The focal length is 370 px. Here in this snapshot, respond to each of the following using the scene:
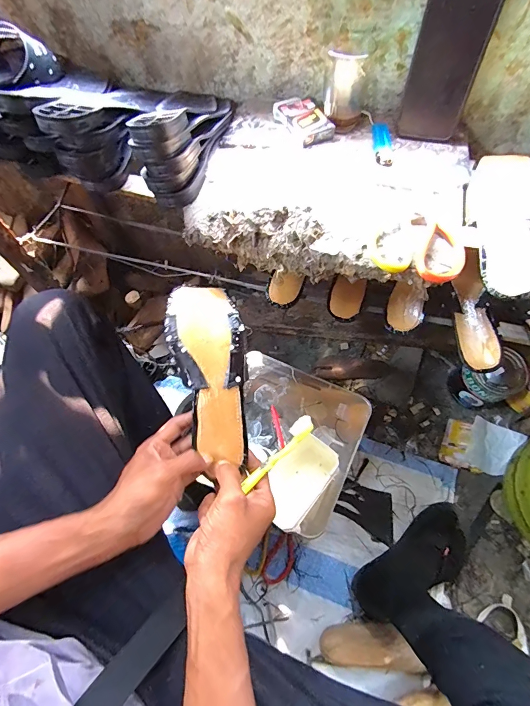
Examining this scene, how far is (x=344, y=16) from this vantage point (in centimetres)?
45.3

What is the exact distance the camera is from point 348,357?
86.1 cm

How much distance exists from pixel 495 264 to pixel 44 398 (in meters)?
0.546

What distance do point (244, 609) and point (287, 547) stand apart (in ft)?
0.443

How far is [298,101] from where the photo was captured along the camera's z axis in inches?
21.06

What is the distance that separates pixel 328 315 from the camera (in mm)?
861

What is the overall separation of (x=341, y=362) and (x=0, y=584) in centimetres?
69.5

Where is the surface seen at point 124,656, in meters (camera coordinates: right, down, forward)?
(-0.128, 0.276, 0.332)

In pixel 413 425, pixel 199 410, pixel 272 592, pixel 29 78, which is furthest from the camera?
pixel 413 425

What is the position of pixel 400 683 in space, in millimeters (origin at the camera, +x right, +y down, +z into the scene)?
(236, 576, 638)

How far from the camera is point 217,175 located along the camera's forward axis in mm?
498

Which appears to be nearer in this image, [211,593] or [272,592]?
[211,593]

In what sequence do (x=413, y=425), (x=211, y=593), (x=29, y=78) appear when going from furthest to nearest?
(x=413, y=425)
(x=29, y=78)
(x=211, y=593)

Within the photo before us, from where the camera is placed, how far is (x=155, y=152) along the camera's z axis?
42.5 cm

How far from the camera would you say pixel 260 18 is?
1.565 ft

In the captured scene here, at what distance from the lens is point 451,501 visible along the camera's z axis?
2.498ft

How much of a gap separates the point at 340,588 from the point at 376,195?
708 millimetres

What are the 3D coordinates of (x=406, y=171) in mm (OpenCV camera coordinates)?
(184, -236, 476)

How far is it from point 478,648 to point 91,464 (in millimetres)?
519

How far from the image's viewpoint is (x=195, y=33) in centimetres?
51.1

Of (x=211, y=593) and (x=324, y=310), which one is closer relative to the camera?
(x=211, y=593)

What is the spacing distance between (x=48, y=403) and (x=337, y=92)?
54.1cm
